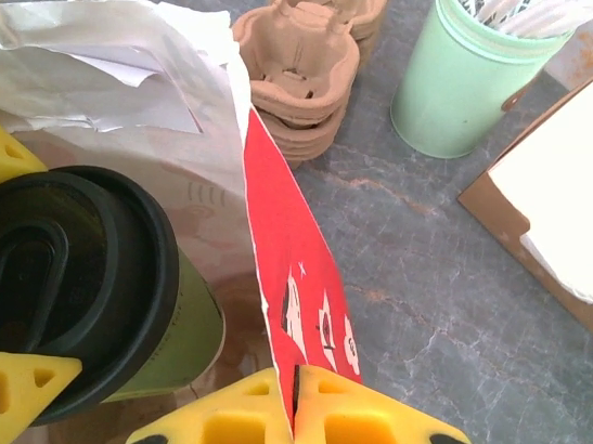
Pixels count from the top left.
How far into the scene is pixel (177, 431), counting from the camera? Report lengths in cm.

around 6.5 cm

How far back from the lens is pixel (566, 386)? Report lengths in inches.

around 14.1 in

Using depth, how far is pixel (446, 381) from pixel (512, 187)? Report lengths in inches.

around 7.1 in

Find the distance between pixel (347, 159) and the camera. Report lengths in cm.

around 42.9 cm

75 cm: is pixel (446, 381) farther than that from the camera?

no

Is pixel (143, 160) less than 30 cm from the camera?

yes

